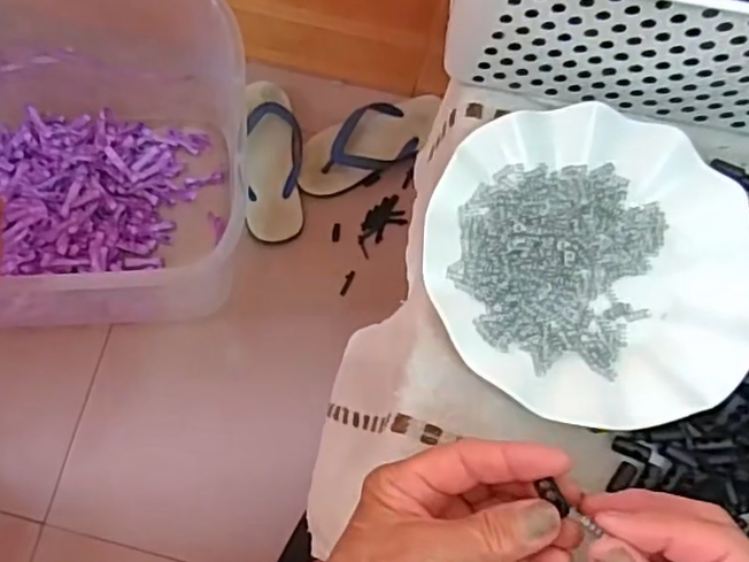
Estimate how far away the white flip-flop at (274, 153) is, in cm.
95.2
